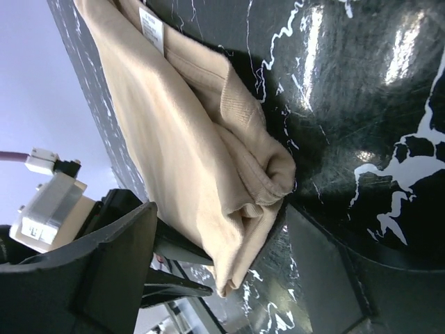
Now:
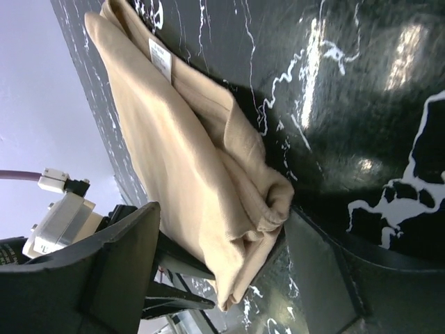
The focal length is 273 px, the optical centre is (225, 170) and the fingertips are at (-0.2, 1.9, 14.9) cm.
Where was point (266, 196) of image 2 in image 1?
[265, 168]
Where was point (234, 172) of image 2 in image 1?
[232, 144]
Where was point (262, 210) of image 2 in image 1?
[262, 181]
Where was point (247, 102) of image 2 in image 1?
[244, 67]
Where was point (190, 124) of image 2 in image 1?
[185, 95]
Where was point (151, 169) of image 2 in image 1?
[146, 151]
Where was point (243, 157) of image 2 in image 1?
[242, 126]
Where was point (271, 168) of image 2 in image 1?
[271, 137]
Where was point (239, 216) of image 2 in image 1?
[237, 188]
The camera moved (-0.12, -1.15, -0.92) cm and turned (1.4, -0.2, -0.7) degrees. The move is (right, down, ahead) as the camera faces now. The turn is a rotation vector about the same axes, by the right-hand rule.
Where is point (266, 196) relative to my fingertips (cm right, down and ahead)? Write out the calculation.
In image 1: (265, 168)
Lens distortion: small
With the camera's turn undone = (265, 168) rotated by (-1.4, 0.2, 0.7) degrees = (266, 175)
Disparity in y = 175 - 196 = -21 px
Pixels from centre = 175 - 170 = 5 px
Depth = (focal length * move down - pixels from centre * move ahead) / disparity = (273 * (-1.15) - 5 * (-0.92)) / (-21) = (-313.95 - (-4.6)) / (-21) = -309.35 / (-21) = 14.7 cm
Right of the camera = (x - centre x) * depth / focal length = (266 - 225) * 14.7 / 273 = 2.2 cm
Down from the camera = (y - centre y) * depth / focal length = (196 - 170) * 14.7 / 273 = 1.4 cm
Offset = (right, down, depth) - fingertips = (2.2, 1.4, 14.7) - (-0.2, 1.9, 14.9) = (2.4, -0.5, -0.2) cm
Would closing now pinch that exact spot? maybe
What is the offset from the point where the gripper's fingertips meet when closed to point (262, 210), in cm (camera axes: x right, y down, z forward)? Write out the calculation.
In image 1: (262, 181)
Lens distortion: small
With the camera's turn undone = (262, 181) rotated by (-1.4, 0.2, 0.7) degrees = (263, 188)
Disparity in y = 188 - 210 = -22 px
Pixels from centre = 188 - 170 = 18 px
Depth = (focal length * move down - pixels from centre * move ahead) / disparity = (273 * (-1.15) - 18 * (-0.92)) / (-22) = (-313.95 - (-16.56)) / (-22) = -297.39 / (-22) = 13.5 cm
Right of the camera = (x - centre x) * depth / focal length = (262 - 225) * 13.5 / 273 = 1.8 cm
Down from the camera = (y - centre y) * depth / focal length = (210 - 170) * 13.5 / 273 = 2.0 cm
Offset = (right, down, depth) - fingertips = (1.8, 2.0, 13.5) - (-0.2, 1.9, 14.9) = (2.0, 0.1, -1.4) cm
Would closing now pinch that exact spot? maybe
